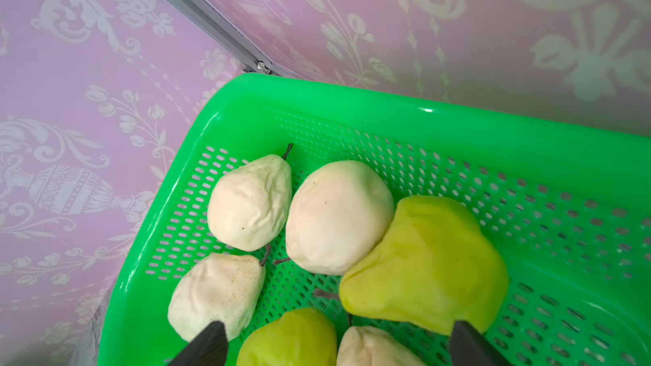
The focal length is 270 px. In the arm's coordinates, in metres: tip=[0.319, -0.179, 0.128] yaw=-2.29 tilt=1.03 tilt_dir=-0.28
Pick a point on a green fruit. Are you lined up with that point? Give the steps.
Green fruit: at (430, 279)
Going straight down, the gripper lands at: (435, 329)
Error right in the image ≈ 0.021 m
Error up in the image ≈ 0.021 m
Image right, in the arm's axes = (cos(yaw), sin(yaw)) = (cos(-2.29), sin(-2.29)) = (-0.659, -0.752)
Image up, in the arm's axes = (-sin(yaw), cos(yaw)) = (0.752, -0.659)
Move = error right × image right + error up × image up = 0.021 × (-0.659, -0.752) + 0.021 × (0.752, -0.659) = (0.002, -0.030) m
New position = tip + move = (0.319, -0.179) + (0.002, -0.030) = (0.321, -0.209) m
Distance to move = √(0.002² + (-0.030)²) = 0.030 m
Lined up (within 0.02 m)? 0.030 ≥ 0.02, so no
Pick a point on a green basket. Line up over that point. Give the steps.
Green basket: at (597, 209)
Going straight down, the gripper lands at: (435, 329)
Error right in the image ≈ 0.084 m
Error up in the image ≈ 0.039 m
Image right, in the arm's axes = (cos(yaw), sin(yaw)) = (cos(-2.29), sin(-2.29)) = (-0.659, -0.752)
Image up, in the arm's axes = (-sin(yaw), cos(yaw)) = (0.752, -0.659)
Move = error right × image right + error up × image up = 0.084 × (-0.659, -0.752) + 0.039 × (0.752, -0.659) = (-0.026, -0.089) m
New position = tip + move = (0.319, -0.179) + (-0.026, -0.089) = (0.293, -0.268) m
Distance to move = √((-0.026)² + (-0.089)²) = 0.093 m
Lined up before the move (within 0.02 m)? 0.093 ≥ 0.02, so no
